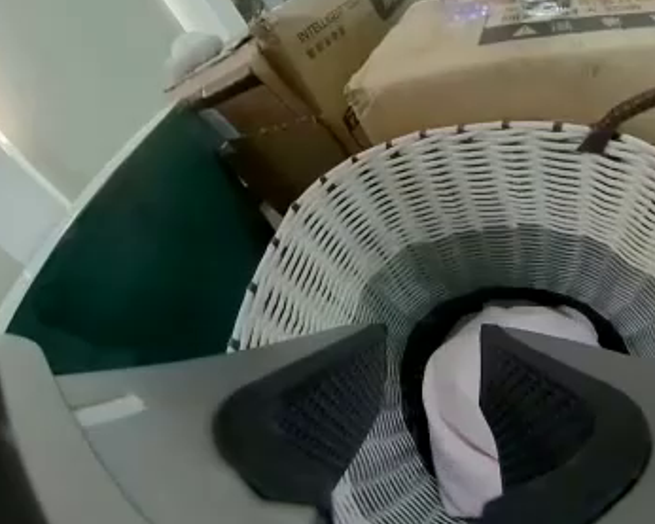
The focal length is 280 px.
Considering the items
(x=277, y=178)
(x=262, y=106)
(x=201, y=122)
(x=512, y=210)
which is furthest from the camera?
(x=277, y=178)

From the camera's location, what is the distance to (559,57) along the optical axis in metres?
0.118

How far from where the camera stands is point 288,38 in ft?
1.265

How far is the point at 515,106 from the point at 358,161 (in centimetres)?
15.2

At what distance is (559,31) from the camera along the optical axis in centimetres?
12.4

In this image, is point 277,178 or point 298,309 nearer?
point 298,309

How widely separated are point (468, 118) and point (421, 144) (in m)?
0.049

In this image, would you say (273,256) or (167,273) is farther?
(167,273)

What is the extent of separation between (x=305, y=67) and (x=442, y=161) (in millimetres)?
340

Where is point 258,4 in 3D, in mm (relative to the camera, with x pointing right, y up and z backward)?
(-500, 1346, -1241)

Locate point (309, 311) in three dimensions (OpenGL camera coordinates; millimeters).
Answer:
(-17, -46, -283)

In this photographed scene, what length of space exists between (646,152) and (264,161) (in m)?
0.723

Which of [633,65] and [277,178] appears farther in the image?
[277,178]

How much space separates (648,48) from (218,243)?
68.4 centimetres

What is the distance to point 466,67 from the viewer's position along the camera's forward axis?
0.168 meters

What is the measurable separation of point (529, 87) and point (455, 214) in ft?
0.463

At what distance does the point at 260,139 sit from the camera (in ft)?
2.015

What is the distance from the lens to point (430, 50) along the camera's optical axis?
0.204 m

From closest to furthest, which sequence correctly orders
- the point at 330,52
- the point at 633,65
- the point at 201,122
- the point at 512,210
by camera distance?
the point at 633,65 → the point at 512,210 → the point at 330,52 → the point at 201,122

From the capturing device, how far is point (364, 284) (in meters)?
0.321

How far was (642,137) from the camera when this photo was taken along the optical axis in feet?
0.374

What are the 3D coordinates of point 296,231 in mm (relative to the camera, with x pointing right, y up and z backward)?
(-29, 27, -272)

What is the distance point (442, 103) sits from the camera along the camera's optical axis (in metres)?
0.204
